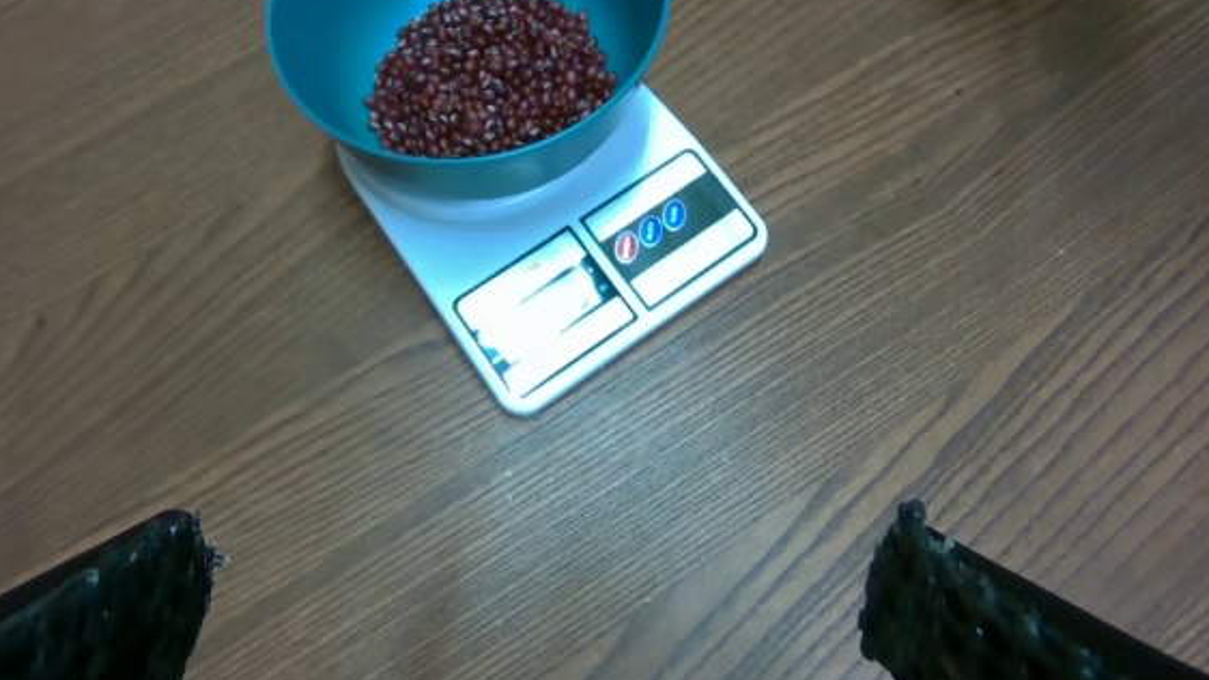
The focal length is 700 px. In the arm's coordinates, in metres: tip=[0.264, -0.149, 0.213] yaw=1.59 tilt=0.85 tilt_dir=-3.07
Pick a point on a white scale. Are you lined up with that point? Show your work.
White scale: pixel (558, 270)
Spot straight below the gripper: (575, 579)
Error right in the image ≈ -0.007 m
Error up in the image ≈ 0.135 m
Image right, in the arm's axes = (cos(yaw), sin(yaw)) = (cos(1.59), sin(1.59)) = (-0.019, 1.000)
Image up, in the arm's axes = (-sin(yaw), cos(yaw)) = (-1.000, -0.019)
Move = error right · image right + error up · image up = -0.007 · (-0.019, 1.000) + 0.135 · (-1.000, -0.019) = (-0.135, -0.010) m
New position = tip + move = (0.264, -0.149) + (-0.135, -0.010) = (0.129, -0.159) m
Length of the move = √((-0.135)² + (-0.010)²) = 0.135 m
Lined up (within 0.02 m)? 0.135 ≥ 0.02, so no
